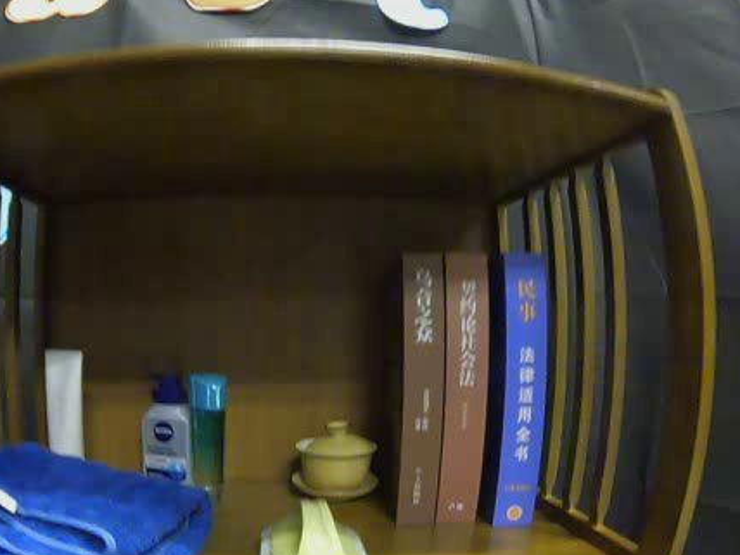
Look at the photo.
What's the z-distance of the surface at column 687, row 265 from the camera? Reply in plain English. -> 34.0 cm.
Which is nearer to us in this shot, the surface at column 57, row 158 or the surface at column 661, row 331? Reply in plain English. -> That's the surface at column 57, row 158.
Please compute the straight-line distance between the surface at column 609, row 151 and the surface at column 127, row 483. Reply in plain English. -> 48.9 cm
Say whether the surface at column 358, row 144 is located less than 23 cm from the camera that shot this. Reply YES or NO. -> NO
